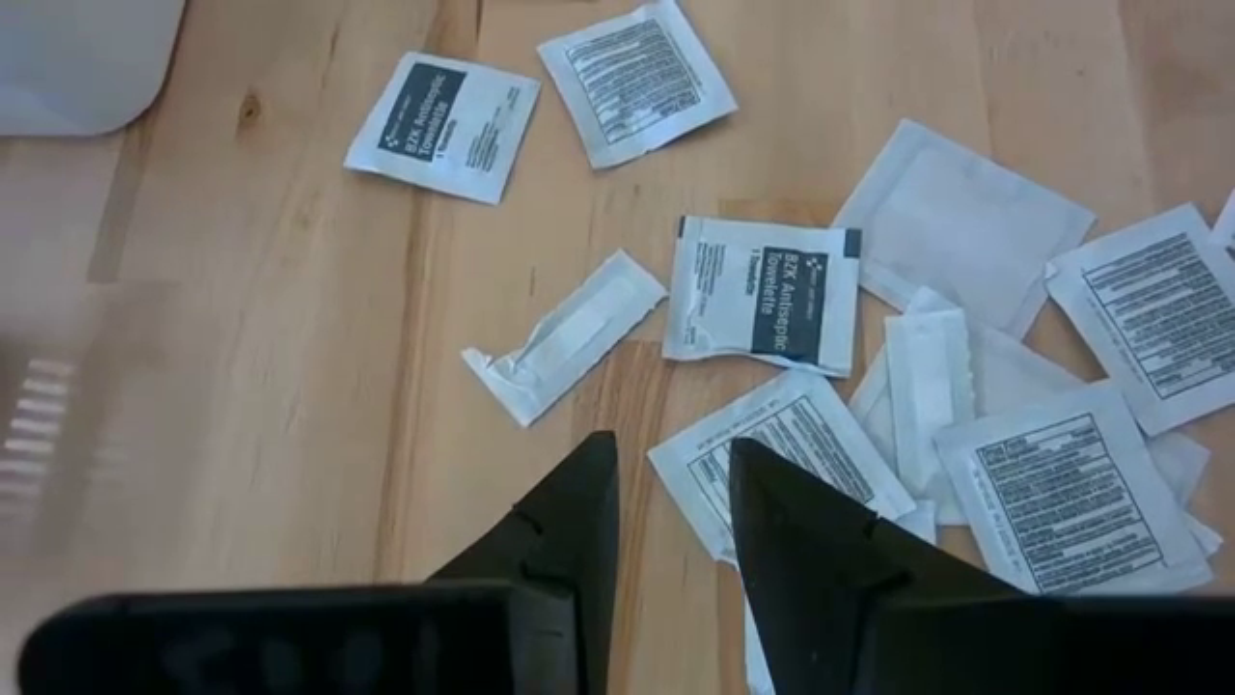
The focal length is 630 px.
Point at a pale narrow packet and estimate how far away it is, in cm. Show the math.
Position in the image: (529, 377)
Edges: (493, 390), (635, 264)
Size in pixels = √((635 − 493)² + (390 − 264)²) = 190 px
Real size ≈ 5.9 cm
Depth = focal length × real size / size in pixels = 630 × 5.9 / 190 = 19.6 cm
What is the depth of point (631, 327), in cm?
19.3
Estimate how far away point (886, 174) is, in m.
0.199
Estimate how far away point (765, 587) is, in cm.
8.6
